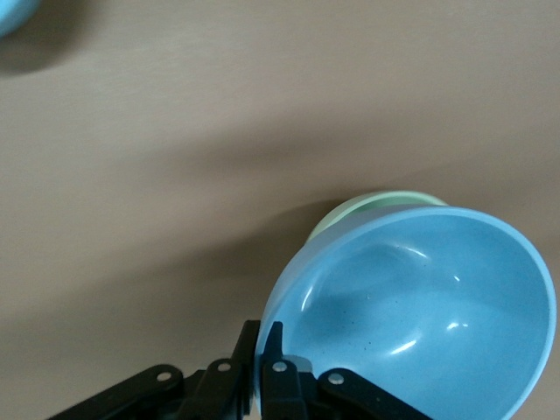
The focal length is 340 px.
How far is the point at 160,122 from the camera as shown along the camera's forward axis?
0.764 feet

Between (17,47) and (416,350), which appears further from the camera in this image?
(17,47)

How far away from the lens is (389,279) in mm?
180

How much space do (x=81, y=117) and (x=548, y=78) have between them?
354 millimetres

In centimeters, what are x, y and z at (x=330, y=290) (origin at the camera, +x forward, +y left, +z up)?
(17.7, -2.5, -4.0)

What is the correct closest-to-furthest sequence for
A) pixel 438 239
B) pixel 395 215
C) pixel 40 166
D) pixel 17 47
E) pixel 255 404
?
1. pixel 395 215
2. pixel 438 239
3. pixel 17 47
4. pixel 40 166
5. pixel 255 404

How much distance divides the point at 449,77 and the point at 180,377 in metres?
0.270

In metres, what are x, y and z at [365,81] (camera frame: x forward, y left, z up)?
(0.248, -0.061, 0.097)

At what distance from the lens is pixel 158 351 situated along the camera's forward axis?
28.5cm

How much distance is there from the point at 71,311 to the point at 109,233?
0.238 feet

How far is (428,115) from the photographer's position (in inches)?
10.40

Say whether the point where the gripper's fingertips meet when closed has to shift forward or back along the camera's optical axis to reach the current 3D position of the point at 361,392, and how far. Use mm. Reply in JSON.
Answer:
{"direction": "back", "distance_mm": 62}

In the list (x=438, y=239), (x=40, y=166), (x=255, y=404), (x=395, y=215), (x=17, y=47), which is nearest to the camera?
(x=395, y=215)

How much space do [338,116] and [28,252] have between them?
247 millimetres

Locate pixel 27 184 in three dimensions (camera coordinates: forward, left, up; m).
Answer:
(0.230, 0.175, 0.020)

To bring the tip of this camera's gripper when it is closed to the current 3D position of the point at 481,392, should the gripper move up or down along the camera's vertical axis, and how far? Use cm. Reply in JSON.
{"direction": "down", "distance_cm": 2.5}

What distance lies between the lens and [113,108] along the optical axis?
0.225 metres

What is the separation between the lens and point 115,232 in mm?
250

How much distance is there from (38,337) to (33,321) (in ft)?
0.047

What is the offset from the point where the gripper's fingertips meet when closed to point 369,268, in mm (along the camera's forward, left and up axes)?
(14, -56, 34)

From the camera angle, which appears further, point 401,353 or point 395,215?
point 401,353

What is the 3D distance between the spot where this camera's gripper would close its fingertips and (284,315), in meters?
0.017

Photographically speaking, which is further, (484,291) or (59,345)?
(59,345)

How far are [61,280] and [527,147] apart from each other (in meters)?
0.392

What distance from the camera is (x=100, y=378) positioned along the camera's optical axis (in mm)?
283

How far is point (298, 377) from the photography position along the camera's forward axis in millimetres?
114

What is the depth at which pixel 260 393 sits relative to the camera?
113mm
